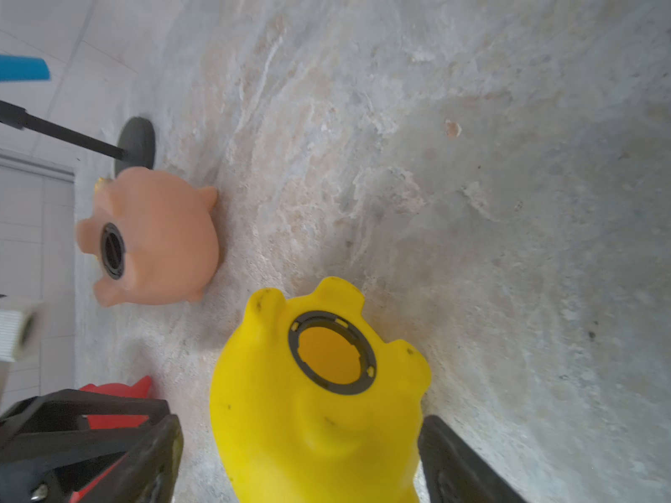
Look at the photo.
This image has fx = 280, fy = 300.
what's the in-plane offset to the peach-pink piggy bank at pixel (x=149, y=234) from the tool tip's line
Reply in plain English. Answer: Slide 4.7 inches to the left and 0.4 inches up.
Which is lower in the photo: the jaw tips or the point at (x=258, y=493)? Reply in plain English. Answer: In the photo, the point at (x=258, y=493) appears lower than the jaw tips.
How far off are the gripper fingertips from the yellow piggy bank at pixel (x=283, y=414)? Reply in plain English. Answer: 0.3 inches from the fingertips.
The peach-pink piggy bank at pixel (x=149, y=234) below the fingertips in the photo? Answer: No.
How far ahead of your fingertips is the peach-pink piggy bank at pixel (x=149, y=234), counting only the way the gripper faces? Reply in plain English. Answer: Looks like 5.8 inches.
